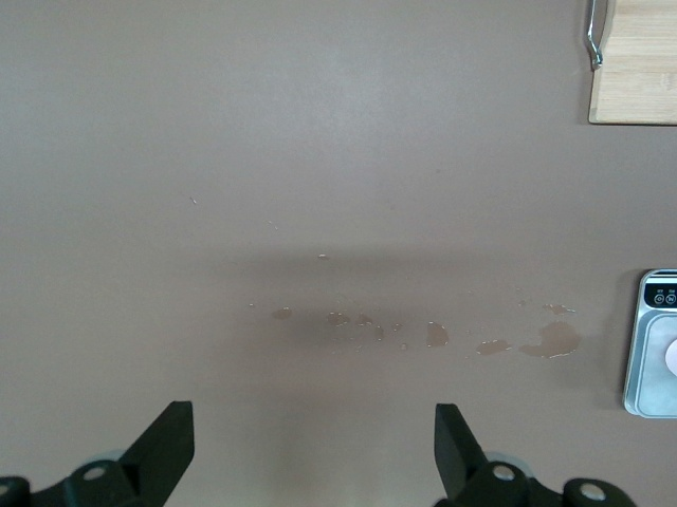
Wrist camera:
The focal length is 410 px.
Input: Is the point at x=141, y=75 more remote from the camera than the point at x=131, y=352?
A) Yes B) No
Output: B
Input: Is the point at x=442, y=30 more remote from the camera than the point at x=57, y=488?
A) Yes B) No
Output: A
Input: Looking at this photo, what's the depth of the point at x=22, y=189?
A) 1.08 m B) 0.52 m
Output: B
Input: What's the range from the camera to the point at x=381, y=318?
A) 1.04 m B) 0.55 m C) 0.29 m D) 0.15 m
Output: B
Input: From this vantage point, how far off is the point at x=570, y=161?
A) 0.23 m B) 0.50 m
Output: B
